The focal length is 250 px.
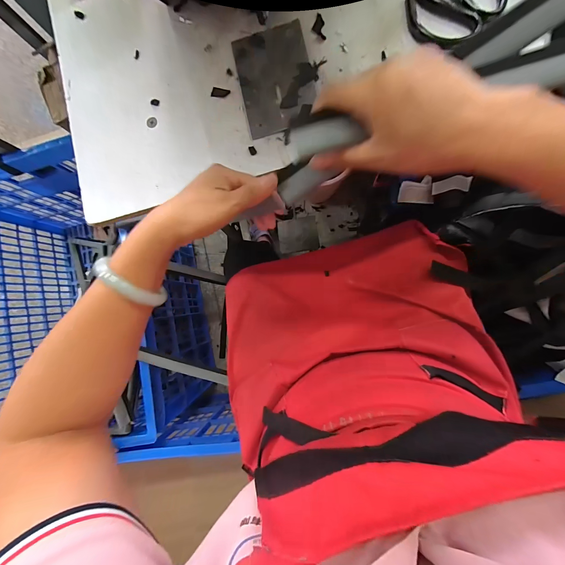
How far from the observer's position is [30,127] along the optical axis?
1.212 metres

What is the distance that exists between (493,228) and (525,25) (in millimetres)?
318

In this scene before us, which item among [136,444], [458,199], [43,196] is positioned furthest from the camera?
[43,196]

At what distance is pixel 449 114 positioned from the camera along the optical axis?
0.169 meters

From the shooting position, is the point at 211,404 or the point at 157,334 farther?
the point at 211,404

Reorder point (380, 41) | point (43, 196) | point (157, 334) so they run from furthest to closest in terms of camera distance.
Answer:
point (43, 196), point (157, 334), point (380, 41)

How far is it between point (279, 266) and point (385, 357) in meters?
0.251

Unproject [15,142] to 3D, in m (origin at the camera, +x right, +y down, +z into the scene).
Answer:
(-1.262, -0.662, 1.201)

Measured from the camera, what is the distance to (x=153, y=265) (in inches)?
9.56

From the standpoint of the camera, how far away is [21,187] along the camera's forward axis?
0.825 metres

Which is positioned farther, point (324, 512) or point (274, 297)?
point (274, 297)

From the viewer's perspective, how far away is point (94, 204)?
352 mm

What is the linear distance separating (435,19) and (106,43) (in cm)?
44.8

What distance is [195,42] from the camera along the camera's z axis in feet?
1.151

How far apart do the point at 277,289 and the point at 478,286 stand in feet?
1.267

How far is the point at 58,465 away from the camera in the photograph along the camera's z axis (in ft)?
0.635

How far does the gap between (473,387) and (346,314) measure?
0.684 feet

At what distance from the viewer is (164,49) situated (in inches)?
14.03

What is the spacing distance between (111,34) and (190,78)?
14.6 centimetres

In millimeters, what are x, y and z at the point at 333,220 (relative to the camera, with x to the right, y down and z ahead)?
(200, -241, 991)

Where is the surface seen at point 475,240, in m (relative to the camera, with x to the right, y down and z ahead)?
(0.356, -0.078, 0.470)

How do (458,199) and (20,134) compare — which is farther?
(20,134)

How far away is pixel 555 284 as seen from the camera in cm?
41.6
